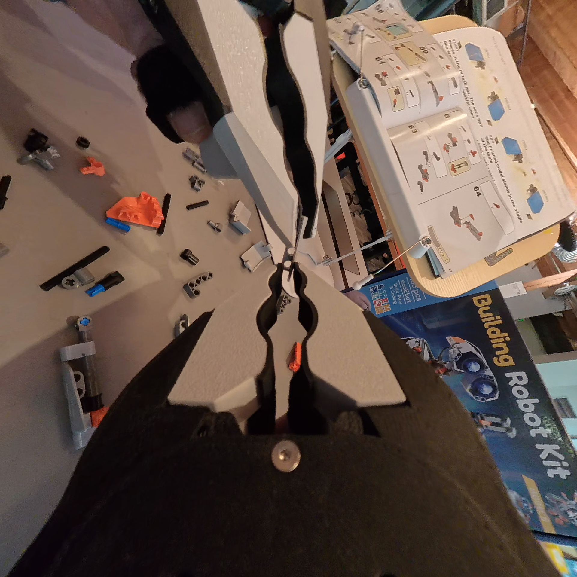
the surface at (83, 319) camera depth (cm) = 14
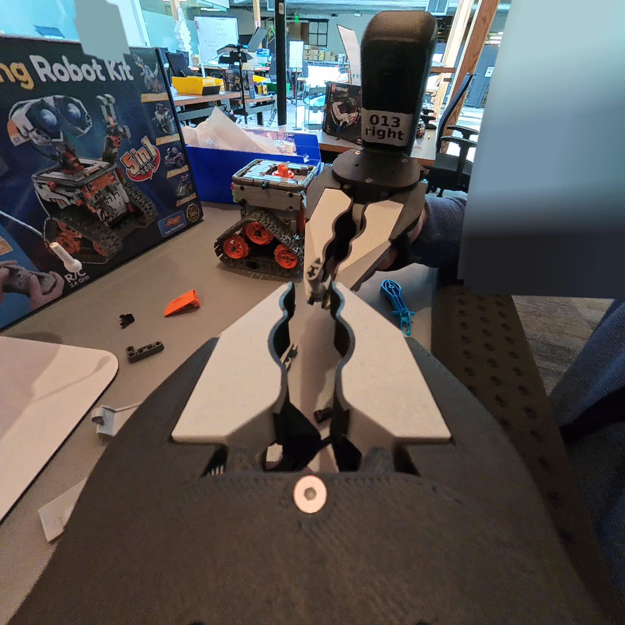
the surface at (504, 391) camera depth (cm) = 23
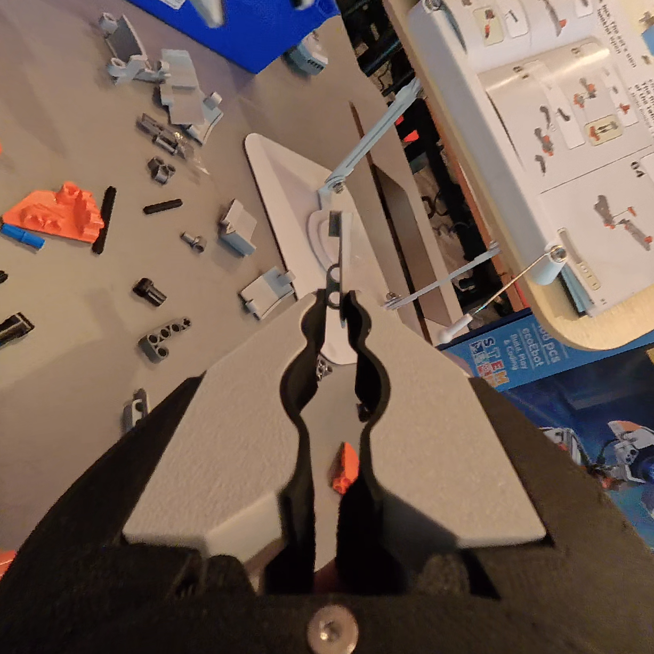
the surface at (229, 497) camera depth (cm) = 7
